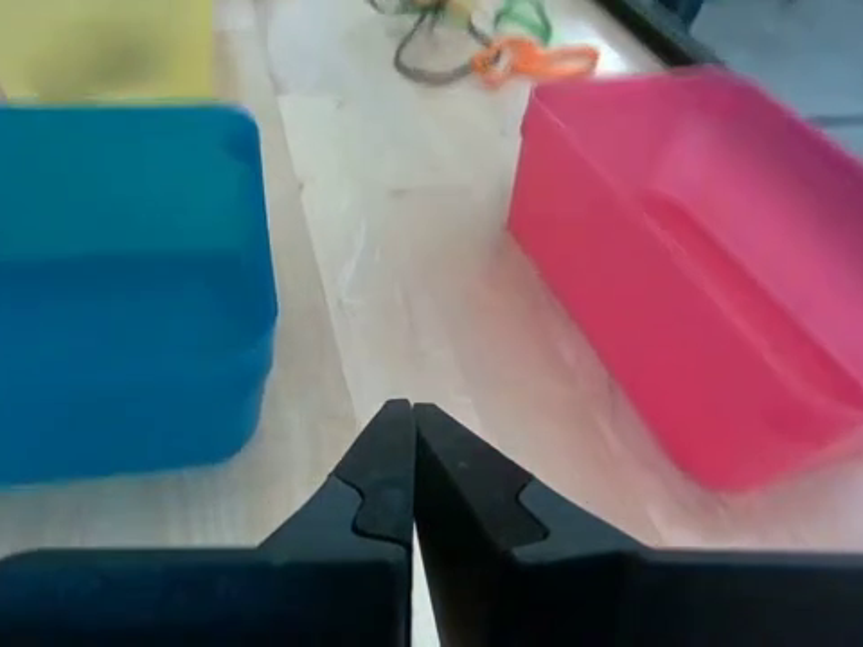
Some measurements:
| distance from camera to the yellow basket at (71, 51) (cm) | 30.2 |
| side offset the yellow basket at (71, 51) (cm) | left by 16.1 |
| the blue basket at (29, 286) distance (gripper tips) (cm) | 20.3 |
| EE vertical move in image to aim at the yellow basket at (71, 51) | up |
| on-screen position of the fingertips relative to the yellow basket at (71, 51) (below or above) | below |
